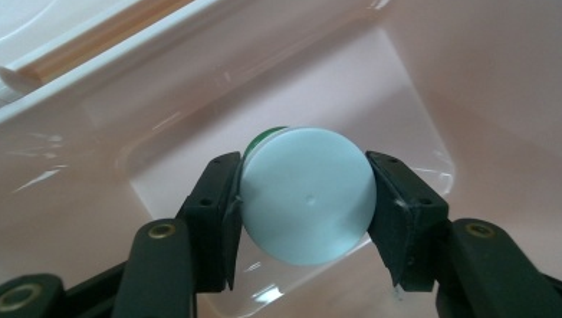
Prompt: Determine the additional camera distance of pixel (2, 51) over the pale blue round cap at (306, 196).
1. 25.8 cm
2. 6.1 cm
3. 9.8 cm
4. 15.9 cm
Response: 3

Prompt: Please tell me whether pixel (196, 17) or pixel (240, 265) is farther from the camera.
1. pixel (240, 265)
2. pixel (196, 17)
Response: 1

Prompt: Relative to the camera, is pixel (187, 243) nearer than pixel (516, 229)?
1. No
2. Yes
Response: 2

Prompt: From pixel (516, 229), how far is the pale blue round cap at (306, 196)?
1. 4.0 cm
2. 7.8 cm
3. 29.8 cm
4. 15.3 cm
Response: 4

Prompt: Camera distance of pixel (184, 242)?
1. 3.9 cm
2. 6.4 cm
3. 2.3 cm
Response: 2

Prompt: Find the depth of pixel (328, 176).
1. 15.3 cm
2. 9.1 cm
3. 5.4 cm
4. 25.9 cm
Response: 2

